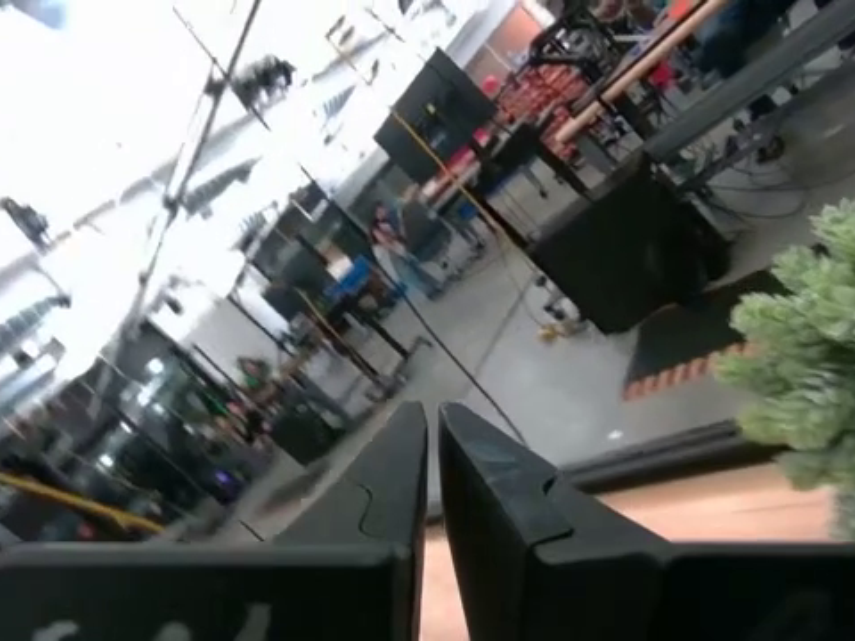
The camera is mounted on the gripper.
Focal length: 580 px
Where's the small green plant relative to the claw, left or right?
right
How far off is the small green plant from whoever took this picture in inches? Round it. Leave out the unit.
8
